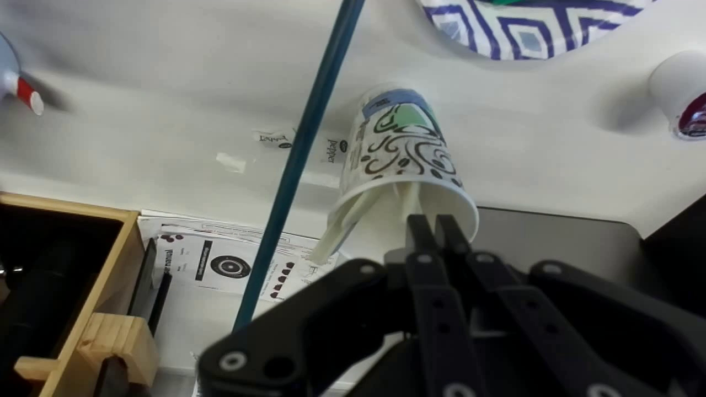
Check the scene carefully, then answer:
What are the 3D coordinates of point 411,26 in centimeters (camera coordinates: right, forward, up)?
(3.6, 25.9, 11.1)

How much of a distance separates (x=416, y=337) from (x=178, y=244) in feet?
1.262

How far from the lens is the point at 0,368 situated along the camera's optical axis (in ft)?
0.980

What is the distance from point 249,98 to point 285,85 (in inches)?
1.21

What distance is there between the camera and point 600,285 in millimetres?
112

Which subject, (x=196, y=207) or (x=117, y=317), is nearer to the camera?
(x=117, y=317)

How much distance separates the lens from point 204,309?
51.0 cm

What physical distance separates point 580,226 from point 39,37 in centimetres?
46.7

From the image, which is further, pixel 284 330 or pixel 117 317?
pixel 117 317

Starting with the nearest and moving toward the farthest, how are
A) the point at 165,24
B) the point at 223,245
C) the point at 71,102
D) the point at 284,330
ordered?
the point at 284,330, the point at 165,24, the point at 71,102, the point at 223,245

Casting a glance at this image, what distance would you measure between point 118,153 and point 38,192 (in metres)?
0.109

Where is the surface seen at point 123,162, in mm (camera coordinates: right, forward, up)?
(-201, 352, 33)

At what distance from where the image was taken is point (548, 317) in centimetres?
9.3

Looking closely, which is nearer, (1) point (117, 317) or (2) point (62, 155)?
(1) point (117, 317)

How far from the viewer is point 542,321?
9.1 centimetres

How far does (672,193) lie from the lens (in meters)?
0.369

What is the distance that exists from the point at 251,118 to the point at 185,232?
6.45 inches

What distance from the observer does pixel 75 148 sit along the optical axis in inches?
13.37

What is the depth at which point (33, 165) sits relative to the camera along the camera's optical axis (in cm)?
35.6

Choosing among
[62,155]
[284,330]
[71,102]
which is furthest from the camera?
[62,155]

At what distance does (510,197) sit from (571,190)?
5.4 centimetres

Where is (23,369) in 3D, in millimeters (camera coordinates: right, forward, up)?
(-245, 300, -125)

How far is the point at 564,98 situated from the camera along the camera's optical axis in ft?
0.973
